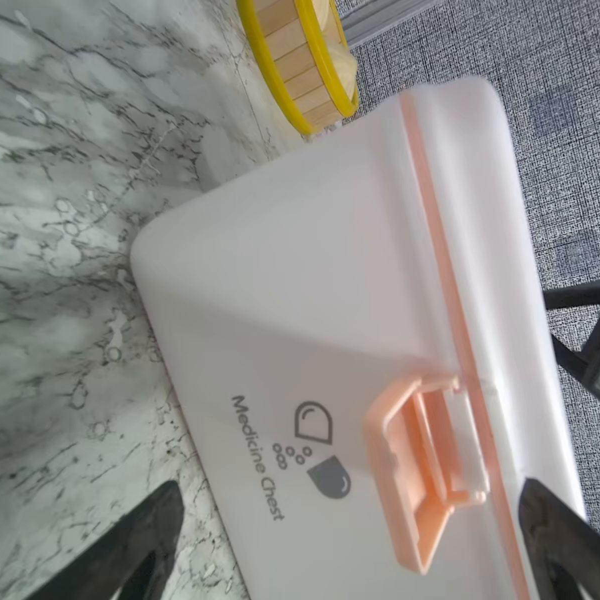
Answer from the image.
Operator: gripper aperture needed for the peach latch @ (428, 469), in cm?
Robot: About 3.5 cm.
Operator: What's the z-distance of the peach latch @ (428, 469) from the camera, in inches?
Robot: About 4.3 in.
